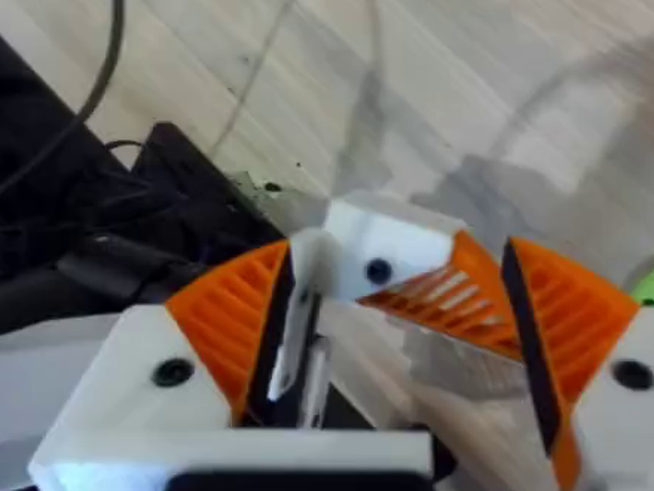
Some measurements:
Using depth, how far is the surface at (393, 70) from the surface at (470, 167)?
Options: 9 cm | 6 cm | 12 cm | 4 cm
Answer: 9 cm
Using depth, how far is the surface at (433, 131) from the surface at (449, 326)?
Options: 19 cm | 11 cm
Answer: 19 cm
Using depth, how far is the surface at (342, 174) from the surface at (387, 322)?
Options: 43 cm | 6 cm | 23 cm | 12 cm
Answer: 12 cm
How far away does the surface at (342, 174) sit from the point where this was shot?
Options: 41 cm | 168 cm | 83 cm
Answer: 41 cm
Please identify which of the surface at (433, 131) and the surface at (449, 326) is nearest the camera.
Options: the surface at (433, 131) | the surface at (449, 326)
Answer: the surface at (449, 326)
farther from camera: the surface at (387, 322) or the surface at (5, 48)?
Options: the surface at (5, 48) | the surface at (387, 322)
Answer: the surface at (5, 48)
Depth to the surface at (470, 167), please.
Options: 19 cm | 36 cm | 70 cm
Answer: 36 cm
